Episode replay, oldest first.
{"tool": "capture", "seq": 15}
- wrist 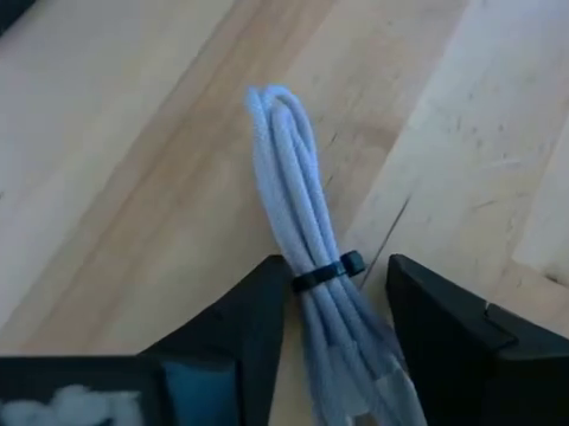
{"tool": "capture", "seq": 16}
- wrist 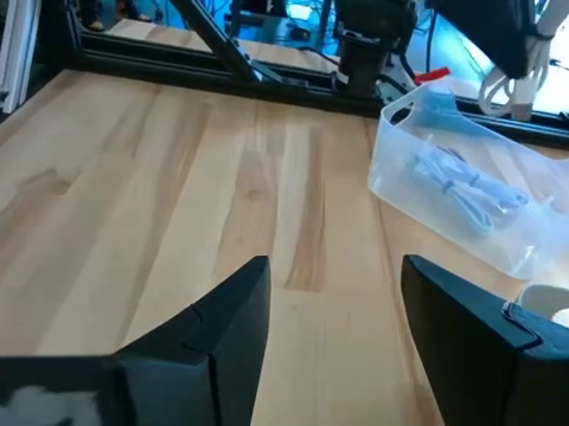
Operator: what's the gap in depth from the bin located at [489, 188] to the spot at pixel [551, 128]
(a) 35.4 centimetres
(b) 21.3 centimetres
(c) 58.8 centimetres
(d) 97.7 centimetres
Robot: (b) 21.3 centimetres
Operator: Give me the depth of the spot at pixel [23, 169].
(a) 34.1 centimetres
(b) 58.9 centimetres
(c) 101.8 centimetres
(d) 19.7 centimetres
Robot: (a) 34.1 centimetres
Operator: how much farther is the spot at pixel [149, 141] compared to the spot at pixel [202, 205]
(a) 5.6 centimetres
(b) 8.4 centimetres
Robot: (a) 5.6 centimetres
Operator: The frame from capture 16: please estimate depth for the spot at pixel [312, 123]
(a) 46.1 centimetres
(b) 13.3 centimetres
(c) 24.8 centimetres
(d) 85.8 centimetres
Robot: (a) 46.1 centimetres
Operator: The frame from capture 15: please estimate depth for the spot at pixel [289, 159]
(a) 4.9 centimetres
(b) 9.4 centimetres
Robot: (b) 9.4 centimetres
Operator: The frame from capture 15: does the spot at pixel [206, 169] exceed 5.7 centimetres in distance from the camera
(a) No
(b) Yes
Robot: (b) Yes
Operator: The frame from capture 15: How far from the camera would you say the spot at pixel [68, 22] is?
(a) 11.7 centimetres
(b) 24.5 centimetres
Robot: (a) 11.7 centimetres
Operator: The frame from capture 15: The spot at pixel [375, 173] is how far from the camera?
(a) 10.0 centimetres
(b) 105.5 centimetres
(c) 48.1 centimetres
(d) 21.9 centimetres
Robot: (a) 10.0 centimetres
